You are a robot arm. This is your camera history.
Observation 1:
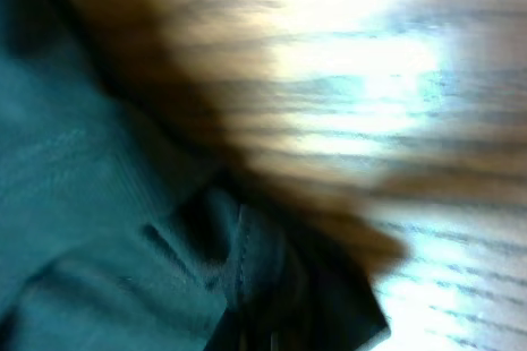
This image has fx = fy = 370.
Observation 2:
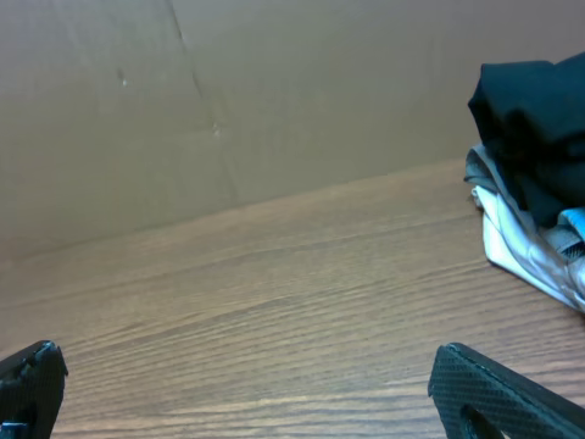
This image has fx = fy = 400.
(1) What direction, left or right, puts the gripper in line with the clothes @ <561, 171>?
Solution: right
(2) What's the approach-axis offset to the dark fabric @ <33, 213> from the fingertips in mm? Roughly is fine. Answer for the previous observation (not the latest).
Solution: 38 millimeters
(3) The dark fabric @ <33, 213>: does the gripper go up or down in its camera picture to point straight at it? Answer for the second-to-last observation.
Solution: up
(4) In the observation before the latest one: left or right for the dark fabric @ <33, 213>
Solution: left
